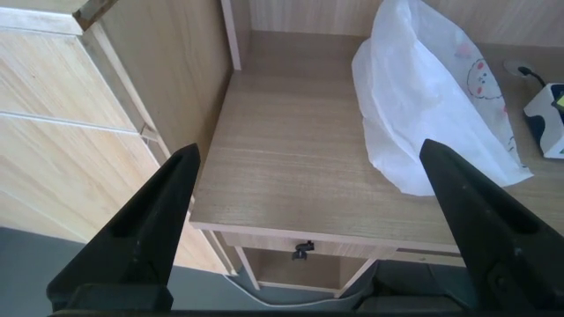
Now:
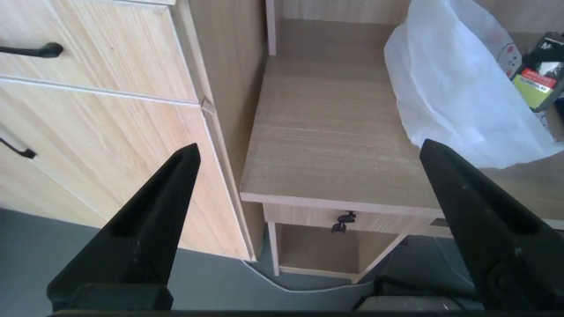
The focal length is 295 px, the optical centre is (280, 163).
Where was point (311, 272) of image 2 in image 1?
[292, 287]
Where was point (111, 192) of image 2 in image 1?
[75, 210]
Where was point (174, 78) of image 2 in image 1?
[106, 107]
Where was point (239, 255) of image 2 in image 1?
[217, 270]
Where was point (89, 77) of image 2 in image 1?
[19, 104]
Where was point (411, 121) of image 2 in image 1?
[373, 144]
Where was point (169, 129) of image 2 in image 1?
[115, 155]
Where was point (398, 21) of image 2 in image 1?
[371, 33]
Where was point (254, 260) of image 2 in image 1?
[234, 273]
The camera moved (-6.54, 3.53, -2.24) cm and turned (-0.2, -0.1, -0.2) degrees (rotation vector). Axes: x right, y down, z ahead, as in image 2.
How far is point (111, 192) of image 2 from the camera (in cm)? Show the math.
In image 1: (75, 210)
Lens distortion: small
With the camera's turn undone = (75, 210) rotated by (0.2, 0.1, 0.2) degrees = (76, 208)
Parallax in x = 76 - 111 = -35 px
Pixels from centre = 76 - 280 = -204 px
Depth = (focal length * move right - pixels from centre * move ahead) / parallax = (295 * (-6.54) - (-204) * (-2.24)) / (-35) = (-1929.3 - 456.96) / (-35) = -2386.26 / (-35) = 68.2 cm
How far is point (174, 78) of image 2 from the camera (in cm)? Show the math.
In image 1: (106, 107)
Lens distortion: small
With the camera's turn undone = (106, 107) rotated by (0.2, 0.1, 0.2) degrees = (107, 105)
Parallax in x = 107 - 174 = -67 px
Pixels from centre = 107 - 280 = -173 px
Depth = (focal length * move right - pixels from centre * move ahead) / parallax = (295 * (-6.54) - (-173) * (-2.24)) / (-67) = (-1929.3 - 387.52) / (-67) = -2316.82 / (-67) = 34.6 cm
